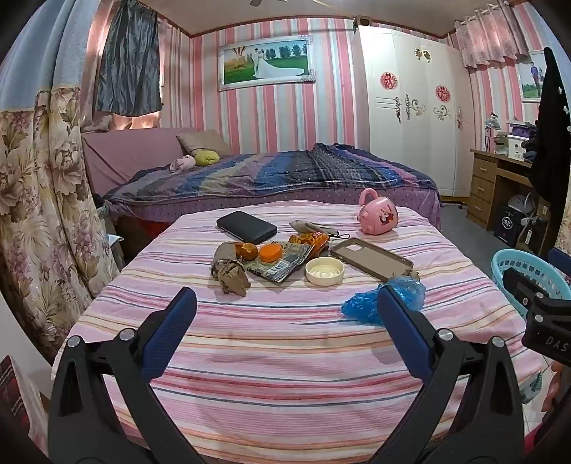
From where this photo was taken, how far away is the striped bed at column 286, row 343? About 22.7 cm
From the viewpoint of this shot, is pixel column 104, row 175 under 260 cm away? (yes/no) Yes
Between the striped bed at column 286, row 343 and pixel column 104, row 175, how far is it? About 177.9 cm
